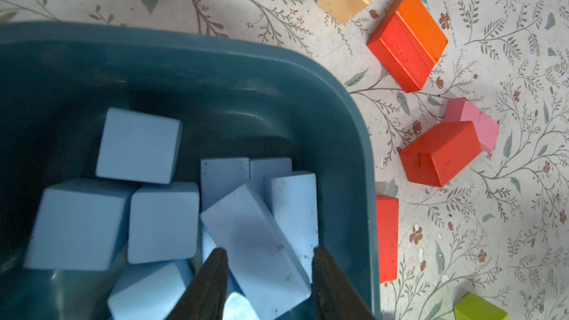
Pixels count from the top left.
Measured against the claw, the red brick located at x=399, y=51 lies right.
The gripper is lined up with the orange brick located at x=422, y=28 once it moves 12.1 centimetres to the right and 8.2 centimetres up.
Along the gripper's pointing direction, the red brick located at x=399, y=51 lies ahead of the fingertips by 11.7 centimetres.
The gripper's remaining advance to be level with the orange brick located at x=422, y=28 is 13.3 centimetres.
